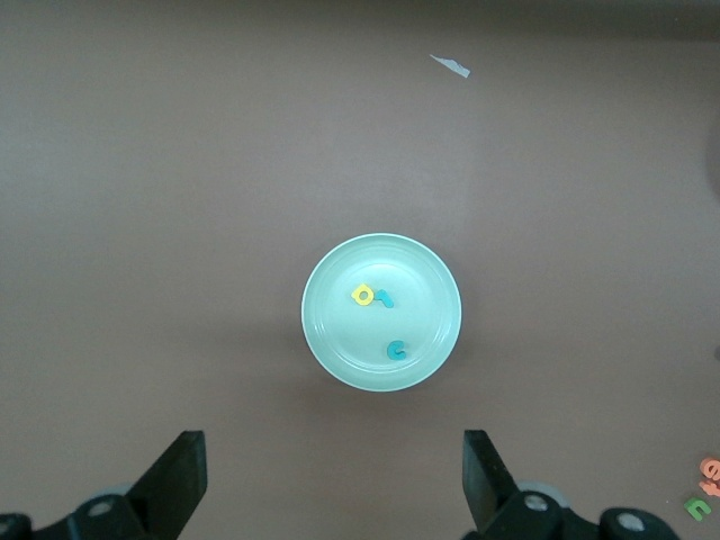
(1) If the hand keeps moving straight where it points, how far until the fingertips are level with the green plate located at column 380, row 298?
Solution: 393 mm
(2) For alignment with the green plate located at column 380, row 298, what lateral step should the arm take?
Solution: right by 32 mm
